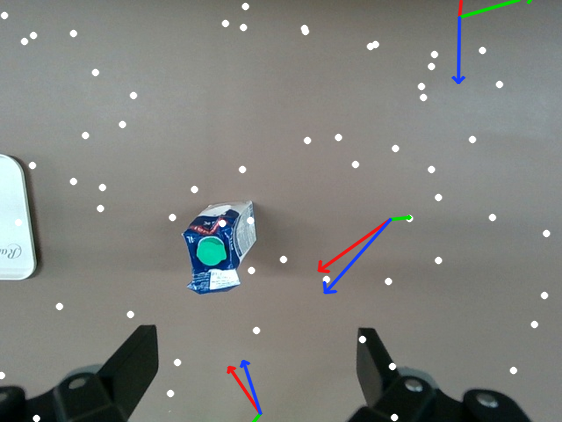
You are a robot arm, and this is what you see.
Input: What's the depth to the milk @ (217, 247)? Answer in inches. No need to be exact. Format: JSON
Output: {"estimate_in": 15}
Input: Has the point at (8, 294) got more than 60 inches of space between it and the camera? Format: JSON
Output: {"estimate": false}
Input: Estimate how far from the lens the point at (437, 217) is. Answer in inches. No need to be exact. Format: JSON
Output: {"estimate_in": 22}
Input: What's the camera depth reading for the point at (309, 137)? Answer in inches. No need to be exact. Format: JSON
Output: {"estimate_in": 22}
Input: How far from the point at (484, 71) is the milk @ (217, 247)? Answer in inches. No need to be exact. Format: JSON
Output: {"estimate_in": 19}
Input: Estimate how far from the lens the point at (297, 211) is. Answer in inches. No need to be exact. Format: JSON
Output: {"estimate_in": 23}
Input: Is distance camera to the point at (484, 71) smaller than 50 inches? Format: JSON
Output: {"estimate": true}
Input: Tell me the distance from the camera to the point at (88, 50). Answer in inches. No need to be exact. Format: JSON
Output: {"estimate_in": 21}
